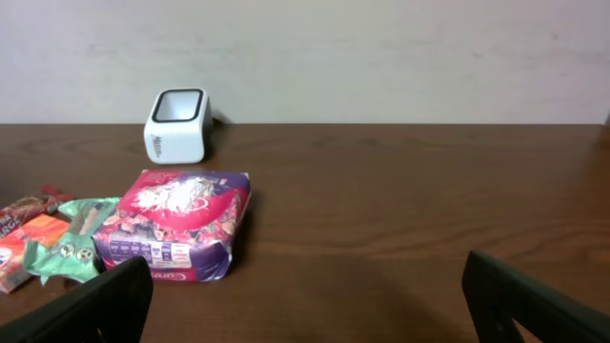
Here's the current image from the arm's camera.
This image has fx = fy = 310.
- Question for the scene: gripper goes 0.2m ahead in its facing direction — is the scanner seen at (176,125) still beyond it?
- yes
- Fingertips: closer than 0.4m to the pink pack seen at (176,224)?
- yes
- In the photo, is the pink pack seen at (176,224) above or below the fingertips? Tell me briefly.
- The pink pack seen at (176,224) appears above the fingertips in the photo.
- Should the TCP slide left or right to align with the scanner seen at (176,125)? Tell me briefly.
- Going by the photo, left.
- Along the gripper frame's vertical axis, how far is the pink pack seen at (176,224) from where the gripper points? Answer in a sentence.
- Shift 0.088m down.
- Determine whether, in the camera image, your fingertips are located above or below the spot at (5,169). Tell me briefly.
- The fingertips appear below the spot at (5,169) in the camera image.
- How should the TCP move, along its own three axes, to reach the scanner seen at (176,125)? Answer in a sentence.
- The gripper should go 0.188m left, 0.057m down and 0.369m forward.
